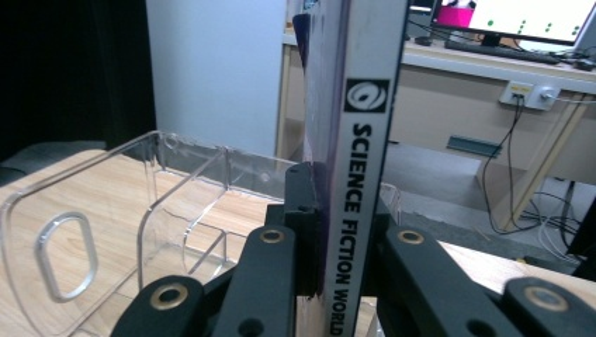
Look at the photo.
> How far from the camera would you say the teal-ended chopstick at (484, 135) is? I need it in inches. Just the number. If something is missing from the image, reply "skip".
skip
> How distant is the magazine at (361, 141) from the spot at pixel (172, 249)? I need it in inches. Just the number. If something is missing from the image, reply "skip".
8.5
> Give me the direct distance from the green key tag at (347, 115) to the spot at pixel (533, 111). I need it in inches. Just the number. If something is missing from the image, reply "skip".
skip
